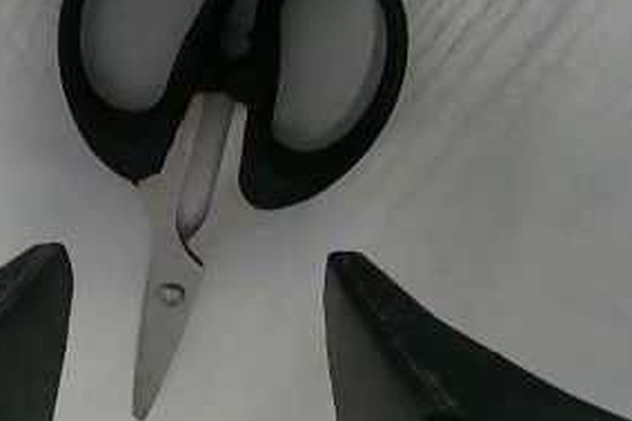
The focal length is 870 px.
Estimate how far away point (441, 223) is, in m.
0.168
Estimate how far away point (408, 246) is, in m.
0.172
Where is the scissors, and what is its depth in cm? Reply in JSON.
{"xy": [145, 145], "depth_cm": 15.9}
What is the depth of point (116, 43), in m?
0.151
